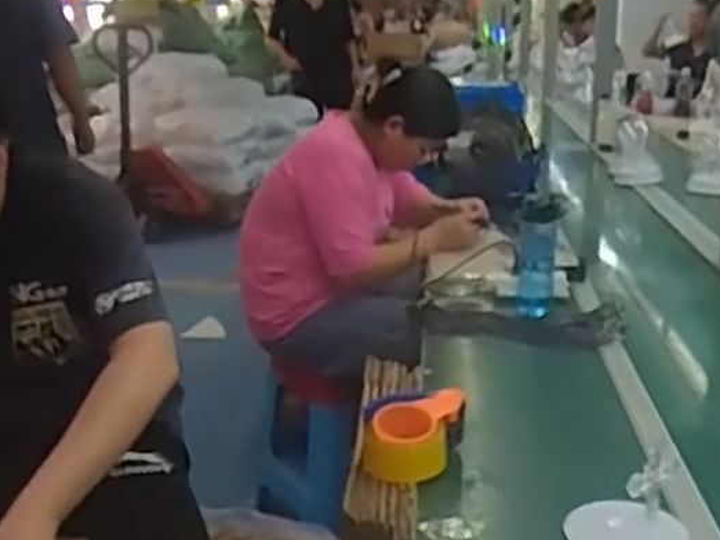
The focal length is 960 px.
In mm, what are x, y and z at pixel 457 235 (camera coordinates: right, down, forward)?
(221, -78, 2168)

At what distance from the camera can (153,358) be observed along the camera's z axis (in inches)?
47.71

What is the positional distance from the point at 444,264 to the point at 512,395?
0.641 meters

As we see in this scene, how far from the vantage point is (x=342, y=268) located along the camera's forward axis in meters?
2.151

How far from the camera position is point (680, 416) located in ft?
5.239

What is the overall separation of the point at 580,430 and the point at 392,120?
0.870 m

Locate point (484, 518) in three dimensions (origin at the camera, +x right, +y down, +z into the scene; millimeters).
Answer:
(144, 286, 1095)

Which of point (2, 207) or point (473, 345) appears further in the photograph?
point (473, 345)

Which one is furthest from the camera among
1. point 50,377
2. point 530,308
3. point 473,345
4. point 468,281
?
point 468,281

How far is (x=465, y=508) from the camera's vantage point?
3.736 feet

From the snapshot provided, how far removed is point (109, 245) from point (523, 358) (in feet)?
2.351

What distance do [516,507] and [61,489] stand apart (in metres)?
0.526

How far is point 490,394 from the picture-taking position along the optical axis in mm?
1607

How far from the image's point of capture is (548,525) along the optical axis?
1.051m

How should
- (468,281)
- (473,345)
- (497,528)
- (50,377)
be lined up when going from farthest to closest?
(468,281)
(473,345)
(50,377)
(497,528)

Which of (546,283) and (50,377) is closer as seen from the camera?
(50,377)

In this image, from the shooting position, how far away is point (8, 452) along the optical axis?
1585mm

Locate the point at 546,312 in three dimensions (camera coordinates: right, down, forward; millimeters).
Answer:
(352, 80, 1794)

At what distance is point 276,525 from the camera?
191.1cm

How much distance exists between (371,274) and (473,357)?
64.7 cm

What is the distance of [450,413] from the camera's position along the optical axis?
1212 millimetres

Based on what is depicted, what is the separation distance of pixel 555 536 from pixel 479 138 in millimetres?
1992

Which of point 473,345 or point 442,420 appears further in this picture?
point 473,345
